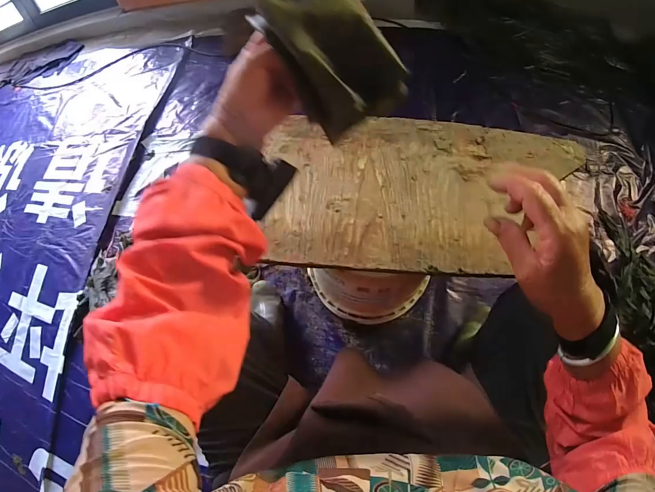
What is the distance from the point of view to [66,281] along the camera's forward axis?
0.962 m

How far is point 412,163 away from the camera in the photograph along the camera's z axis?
59.6cm

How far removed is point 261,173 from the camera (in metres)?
0.357

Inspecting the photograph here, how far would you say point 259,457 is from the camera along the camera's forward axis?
1.180ft

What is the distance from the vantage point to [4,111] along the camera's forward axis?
1446mm

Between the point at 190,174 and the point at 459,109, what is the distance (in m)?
1.110

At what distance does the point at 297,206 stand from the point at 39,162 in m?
1.431

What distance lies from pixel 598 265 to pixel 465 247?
261 millimetres

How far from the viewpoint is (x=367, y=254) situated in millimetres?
531

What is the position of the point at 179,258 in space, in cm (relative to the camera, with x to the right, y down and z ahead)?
(-11.5, 1.2, 26.2)

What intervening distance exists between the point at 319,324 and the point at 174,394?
26.83 inches

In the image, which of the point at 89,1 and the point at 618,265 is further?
the point at 89,1

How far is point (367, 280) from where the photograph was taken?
62.9cm

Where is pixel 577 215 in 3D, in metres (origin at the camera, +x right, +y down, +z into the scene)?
(0.199, -0.017, 0.231)

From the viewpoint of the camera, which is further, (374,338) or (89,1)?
(89,1)

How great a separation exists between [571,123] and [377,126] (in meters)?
1.038

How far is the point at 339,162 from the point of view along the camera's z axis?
0.603 metres

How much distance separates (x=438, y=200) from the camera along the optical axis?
1.857 ft

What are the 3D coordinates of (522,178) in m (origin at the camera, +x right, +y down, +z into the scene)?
(0.155, -0.048, 0.249)

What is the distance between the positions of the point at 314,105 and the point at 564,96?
1393 mm
